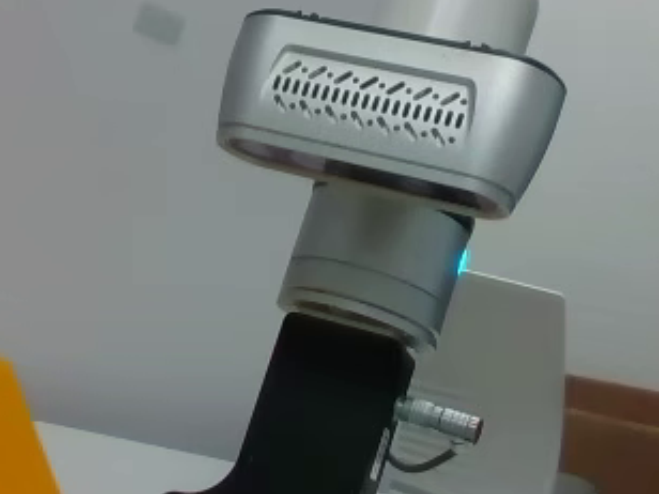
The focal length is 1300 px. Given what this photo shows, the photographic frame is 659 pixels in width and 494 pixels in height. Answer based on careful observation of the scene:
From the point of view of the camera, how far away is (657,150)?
8.994ft

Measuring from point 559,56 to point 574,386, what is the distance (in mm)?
685

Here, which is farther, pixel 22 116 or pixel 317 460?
pixel 22 116

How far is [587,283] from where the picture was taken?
278.9 cm

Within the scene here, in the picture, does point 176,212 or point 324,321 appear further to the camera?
point 176,212

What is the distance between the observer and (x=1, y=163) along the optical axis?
84.8 centimetres

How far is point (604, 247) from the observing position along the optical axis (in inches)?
109.29

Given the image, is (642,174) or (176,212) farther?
(642,174)

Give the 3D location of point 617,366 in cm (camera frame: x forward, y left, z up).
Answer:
(281.9, -60.3, -25.4)

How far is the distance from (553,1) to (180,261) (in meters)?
1.943

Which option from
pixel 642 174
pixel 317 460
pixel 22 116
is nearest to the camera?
pixel 317 460

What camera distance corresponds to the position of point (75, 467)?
0.755m

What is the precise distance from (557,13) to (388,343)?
2.330m

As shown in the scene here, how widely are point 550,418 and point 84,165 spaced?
107.8 cm

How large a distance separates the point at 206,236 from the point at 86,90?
12.4cm

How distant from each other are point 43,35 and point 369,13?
210mm

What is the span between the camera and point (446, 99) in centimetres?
38.6

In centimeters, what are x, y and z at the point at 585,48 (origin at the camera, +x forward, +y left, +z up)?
(268.3, -51.0, 40.0)

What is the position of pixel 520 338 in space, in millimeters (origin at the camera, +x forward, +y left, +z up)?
(1737, -250, -121)

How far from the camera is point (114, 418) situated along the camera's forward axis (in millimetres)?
877

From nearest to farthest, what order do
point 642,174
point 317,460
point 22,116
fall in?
point 317,460 → point 22,116 → point 642,174

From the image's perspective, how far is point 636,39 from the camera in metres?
2.687

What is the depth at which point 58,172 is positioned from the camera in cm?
85.0
